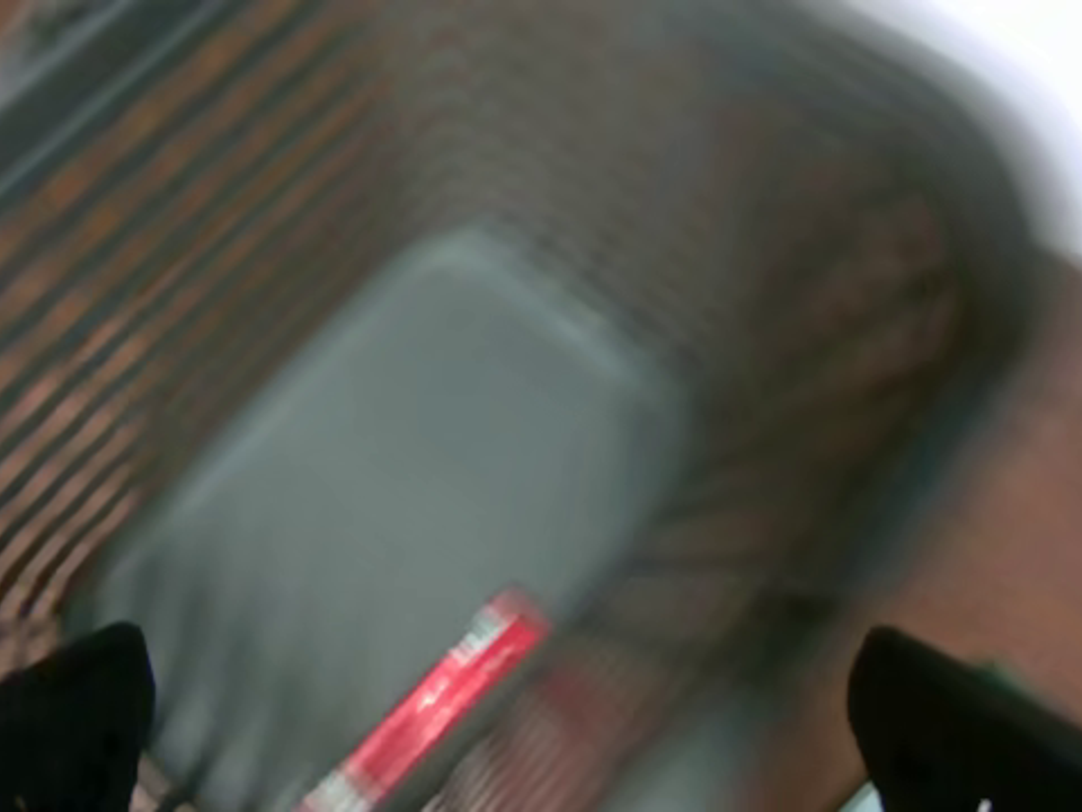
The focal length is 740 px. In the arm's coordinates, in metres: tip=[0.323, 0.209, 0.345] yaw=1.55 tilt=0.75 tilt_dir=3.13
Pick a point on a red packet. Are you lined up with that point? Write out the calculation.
Red packet: pixel (506, 630)
Spot straight below the gripper: (498, 638)
Gap right in the image ≈ 0.004 m
Gap up in the image ≈ 0.004 m
Image right, in the arm's axes = (cos(yaw), sin(yaw)) = (cos(1.55), sin(1.55)) = (0.021, 1.000)
Image up, in the arm's axes = (-sin(yaw), cos(yaw)) = (-1.000, 0.021)
Move = gap right × image right + gap up × image up = 0.004 × (0.021, 1.000) + 0.004 × (-1.000, 0.021) = (-0.004, 0.004) m
Goal = tip + move = (0.323, 0.209) + (-0.004, 0.004) = (0.319, 0.213) m
Distance to move = √((-0.004)² + 0.004²) = 0.006 m
Lined up (within 0.02 m)? 0.006 < 0.02, so yes
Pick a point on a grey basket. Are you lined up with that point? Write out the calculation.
Grey basket: pixel (336, 314)
Spot straight below the gripper: (498, 638)
Gap right in the image ≈ -0.099 m
Gap up in the image ≈ 0.188 m
Image right, in the arm's axes = (cos(yaw), sin(yaw)) = (cos(1.55), sin(1.55)) = (0.021, 1.000)
Image up, in the arm's axes = (-sin(yaw), cos(yaw)) = (-1.000, 0.021)
Move = gap right × image right + gap up × image up = -0.099 × (0.021, 1.000) + 0.188 × (-1.000, 0.021) = (-0.190, -0.095) m
Goal = tip + move = (0.323, 0.209) + (-0.190, -0.095) = (0.133, 0.114) m
Distance to move = √((-0.190)² + (-0.095)²) = 0.212 m
Lined up (within 0.02 m)? 0.212 ≥ 0.02, so no
